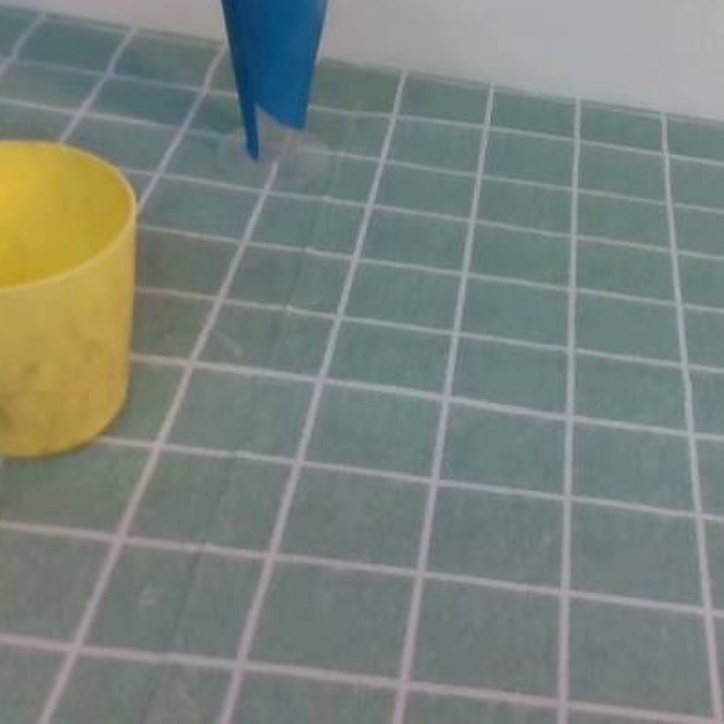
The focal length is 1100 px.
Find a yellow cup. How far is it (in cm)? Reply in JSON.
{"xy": [37, 296], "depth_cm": 32.8}
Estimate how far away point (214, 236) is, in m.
0.498
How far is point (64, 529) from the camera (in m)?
0.368
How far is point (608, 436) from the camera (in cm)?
44.3
